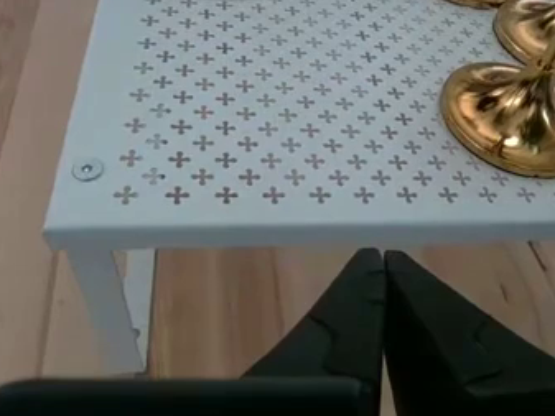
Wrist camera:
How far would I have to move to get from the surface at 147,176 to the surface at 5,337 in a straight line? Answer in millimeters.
159
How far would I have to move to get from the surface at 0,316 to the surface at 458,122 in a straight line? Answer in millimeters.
248
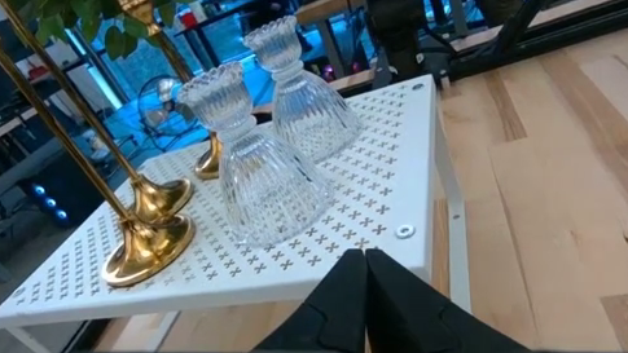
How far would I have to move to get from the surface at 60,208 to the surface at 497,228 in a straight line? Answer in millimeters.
3916
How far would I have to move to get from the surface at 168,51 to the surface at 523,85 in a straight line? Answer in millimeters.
480
